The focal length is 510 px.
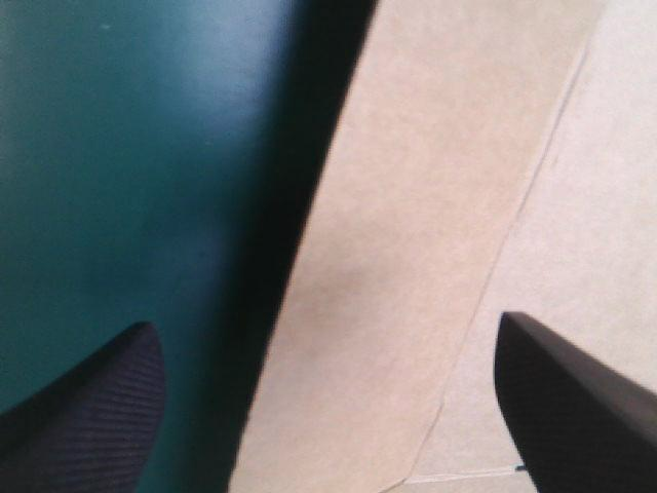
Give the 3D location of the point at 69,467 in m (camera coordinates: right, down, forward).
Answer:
(-0.039, 0.038, 0.079)

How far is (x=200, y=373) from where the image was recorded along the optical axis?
0.172 m

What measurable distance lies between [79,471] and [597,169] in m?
0.190

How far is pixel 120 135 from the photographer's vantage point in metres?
0.139

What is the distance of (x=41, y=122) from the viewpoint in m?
0.132

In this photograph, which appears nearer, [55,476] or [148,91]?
[55,476]

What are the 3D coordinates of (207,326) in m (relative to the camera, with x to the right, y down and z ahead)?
(-0.038, 0.034, 0.167)

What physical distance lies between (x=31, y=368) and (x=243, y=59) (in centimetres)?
11.1

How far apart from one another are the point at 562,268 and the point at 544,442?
0.404ft

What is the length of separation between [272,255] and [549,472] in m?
0.097

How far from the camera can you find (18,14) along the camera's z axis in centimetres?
12.3

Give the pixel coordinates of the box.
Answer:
(431,185)

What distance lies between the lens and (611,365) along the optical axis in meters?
0.237

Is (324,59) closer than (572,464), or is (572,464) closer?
(572,464)

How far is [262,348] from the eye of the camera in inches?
6.93

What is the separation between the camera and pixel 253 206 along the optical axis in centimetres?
15.7

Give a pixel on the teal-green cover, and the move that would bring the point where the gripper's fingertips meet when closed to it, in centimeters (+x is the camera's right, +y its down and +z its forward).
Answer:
[114, 154], offset (-5.9, -5.0, 2.0)

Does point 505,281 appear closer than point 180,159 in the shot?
No

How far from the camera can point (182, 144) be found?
144 mm
